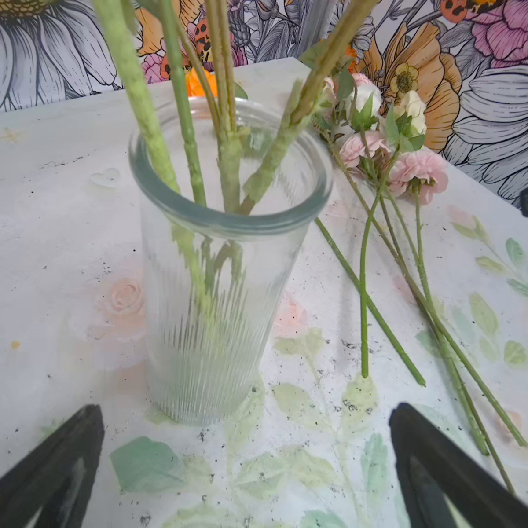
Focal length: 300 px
Input: Would the pink bloom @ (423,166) be cut away before the middle if you cropped the photo bit by bit from its left side?
Output: no
Input: If you ran np.fliplr on the photo, which side would the pink bloom appear on, right or left?
Output: left
